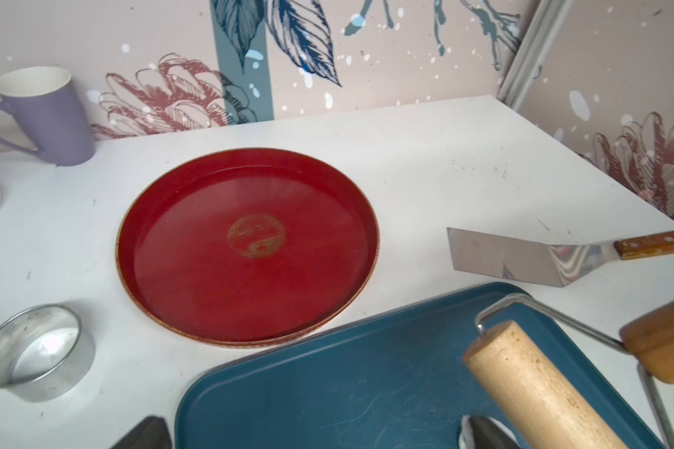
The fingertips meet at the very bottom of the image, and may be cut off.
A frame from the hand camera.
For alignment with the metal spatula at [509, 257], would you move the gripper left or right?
Right, no doubt.
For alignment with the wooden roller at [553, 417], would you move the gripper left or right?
Right, no doubt.
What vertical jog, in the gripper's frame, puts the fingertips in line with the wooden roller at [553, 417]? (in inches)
It's 2.4 inches down.
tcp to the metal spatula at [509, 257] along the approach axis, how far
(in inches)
11.9 inches or so.
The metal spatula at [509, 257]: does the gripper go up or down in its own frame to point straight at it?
It's down.
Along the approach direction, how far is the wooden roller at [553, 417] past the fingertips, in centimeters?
4.8 centimeters more.
